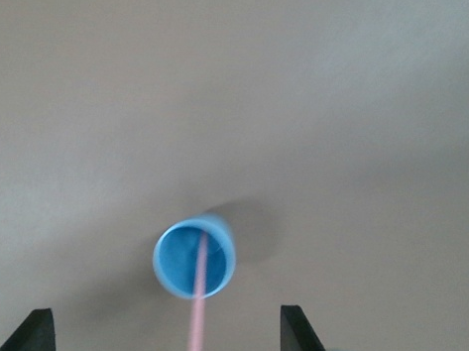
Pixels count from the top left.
The cup located at (178,271) sits 28 centimetres from the gripper's fingertips.
